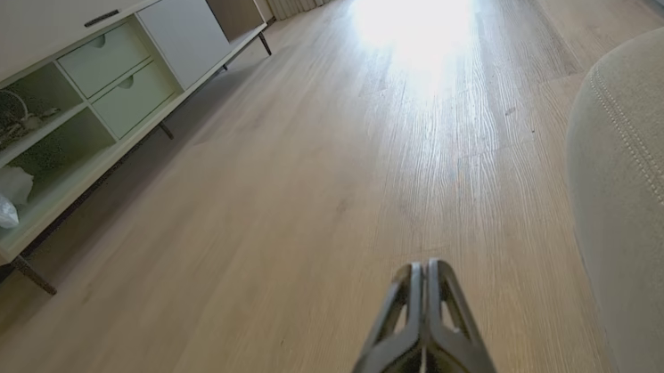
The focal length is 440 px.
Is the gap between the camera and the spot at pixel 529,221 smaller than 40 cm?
no

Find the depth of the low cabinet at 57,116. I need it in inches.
58.7 in

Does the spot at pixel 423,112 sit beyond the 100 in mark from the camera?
no

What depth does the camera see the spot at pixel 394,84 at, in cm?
155.1 cm

